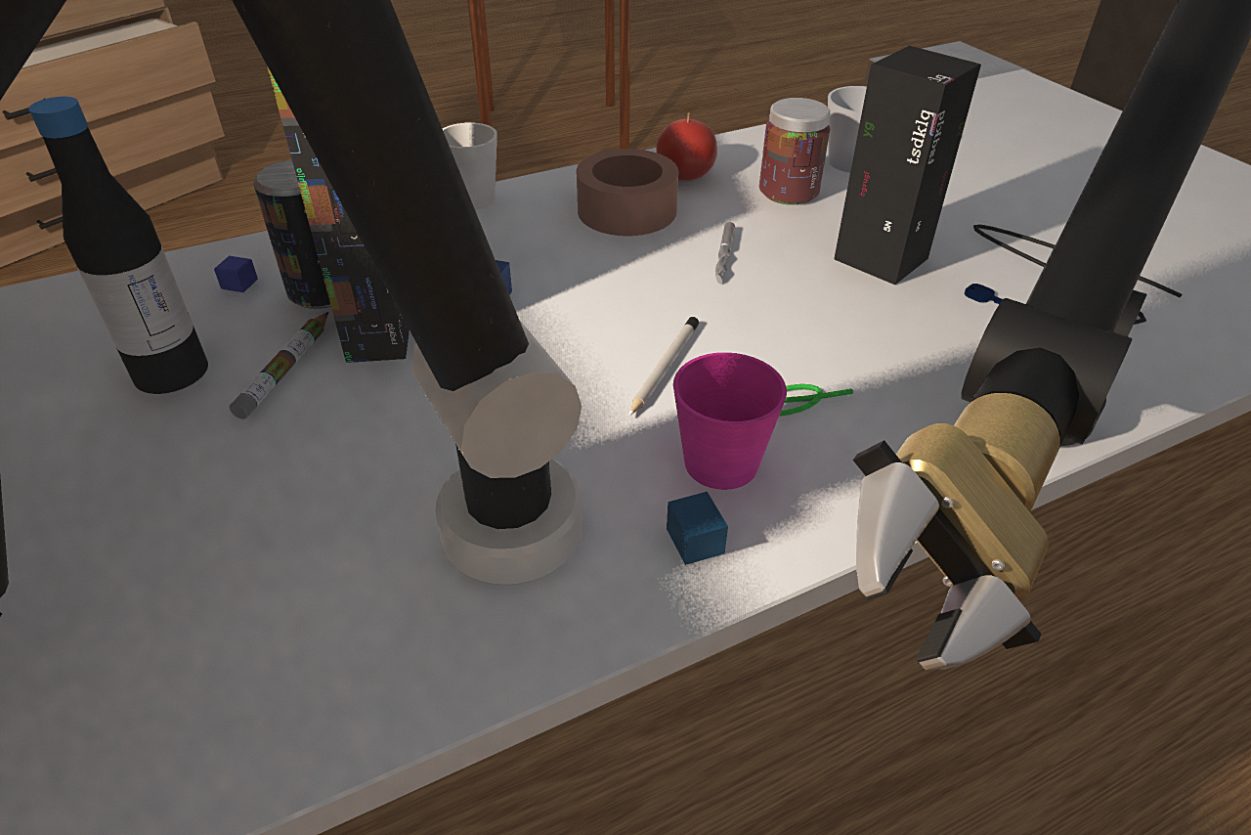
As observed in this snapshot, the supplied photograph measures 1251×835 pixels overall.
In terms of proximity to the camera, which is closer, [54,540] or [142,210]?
[54,540]

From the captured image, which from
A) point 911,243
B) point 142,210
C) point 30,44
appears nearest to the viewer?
point 30,44

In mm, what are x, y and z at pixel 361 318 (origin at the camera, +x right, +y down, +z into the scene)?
(-221, -83, 717)

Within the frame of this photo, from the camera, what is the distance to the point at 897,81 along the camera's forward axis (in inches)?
29.12

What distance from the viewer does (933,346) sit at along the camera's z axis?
76.8 centimetres

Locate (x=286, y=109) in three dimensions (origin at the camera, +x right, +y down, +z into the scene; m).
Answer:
(-0.236, -0.215, 0.598)

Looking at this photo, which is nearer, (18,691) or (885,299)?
(18,691)

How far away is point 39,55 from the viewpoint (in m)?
1.91

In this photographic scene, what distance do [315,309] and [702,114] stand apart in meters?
2.11

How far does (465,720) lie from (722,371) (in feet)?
0.99

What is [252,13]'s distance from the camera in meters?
0.33

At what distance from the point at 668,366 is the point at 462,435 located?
0.29m

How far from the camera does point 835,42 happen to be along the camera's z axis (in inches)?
125.40

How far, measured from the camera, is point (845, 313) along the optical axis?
807 mm

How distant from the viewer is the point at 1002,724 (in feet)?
3.75

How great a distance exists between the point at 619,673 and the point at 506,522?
0.12 meters

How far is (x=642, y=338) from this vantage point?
2.542 feet

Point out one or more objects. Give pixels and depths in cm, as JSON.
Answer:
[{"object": "box", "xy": [903, 160], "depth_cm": 77.2}]
